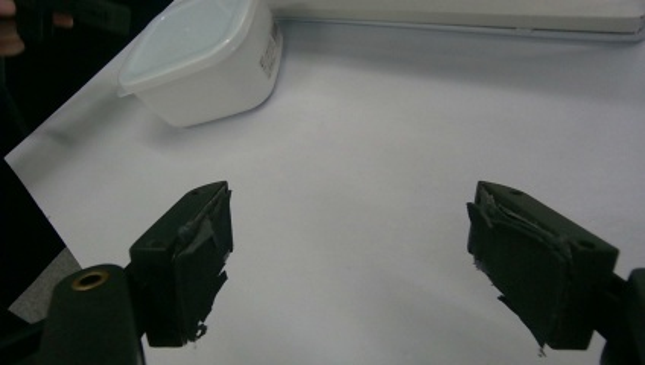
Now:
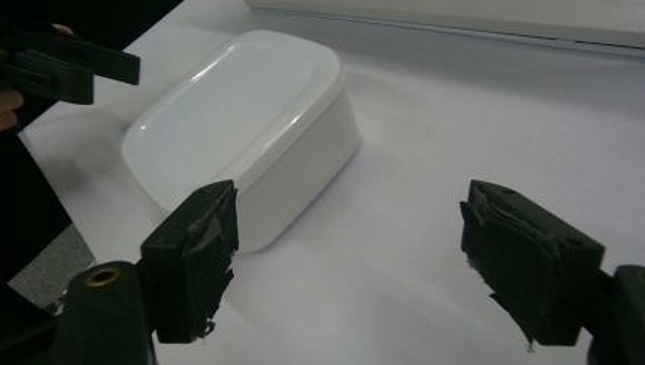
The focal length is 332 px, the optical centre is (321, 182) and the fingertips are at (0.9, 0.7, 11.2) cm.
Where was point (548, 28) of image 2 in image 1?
[507, 18]
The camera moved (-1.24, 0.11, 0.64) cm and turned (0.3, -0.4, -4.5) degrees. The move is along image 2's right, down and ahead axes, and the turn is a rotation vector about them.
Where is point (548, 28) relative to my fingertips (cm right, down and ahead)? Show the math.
In image 1: (507, 18)
Lens distortion: small
Corrected for the turn = (507, 18) rotated by (-0.3, 0.4, 4.5) degrees = (522, 35)
Parallax in x = 522 - 548 = -26 px
Pixels from centre = 522 - 321 = 201 px
Depth = (focal length * move right - pixels from centre * move ahead) / parallax = (332 * (-1.24) - 201 * 0.64) / (-26) = (-411.68 - 128.64) / (-26) = -540.32 / (-26) = 20.8 cm
Right of the camera: about 14.4 cm
Down from the camera: about -9.8 cm
From the fingertips = (right, down, depth) - fingertips = (14.4, -9.8, 20.8) - (0.9, 0.7, 11.2) = (13.5, -10.5, 9.6) cm
Would the fingertips close on that exact spot? no
